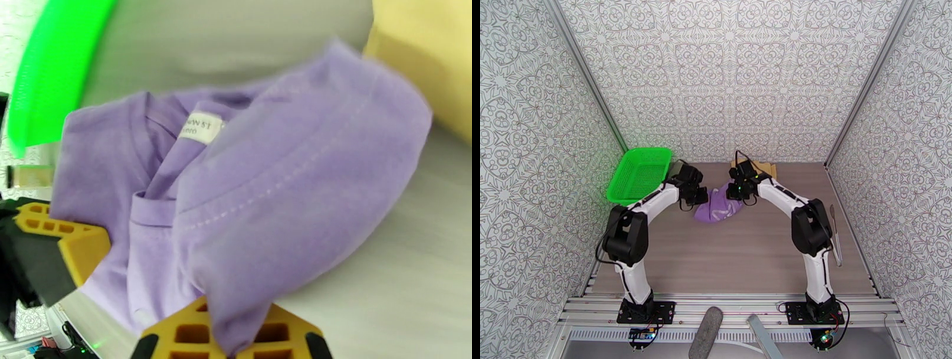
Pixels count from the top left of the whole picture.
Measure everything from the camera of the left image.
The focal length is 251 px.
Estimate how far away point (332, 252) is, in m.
0.075
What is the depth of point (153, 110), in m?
0.153
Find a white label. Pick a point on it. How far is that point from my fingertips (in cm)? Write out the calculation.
Where the fingertips would meet: at (240, 306), depth: about 9.0 cm
White label: at (200, 127), depth: about 13.4 cm
Ahead = object depth - fingertip depth = 13.4 - 9.0 = 4.4 cm
Right of the fingertips: about -2.1 cm
Down from the fingertips: about -7.9 cm
Straight-line distance = sqrt(ahead^2 + right^2 + down^2) = sqrt(4.4^2 + (-2.1)^2 + (-7.9)^2) = 9.3 cm
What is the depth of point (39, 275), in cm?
10.1
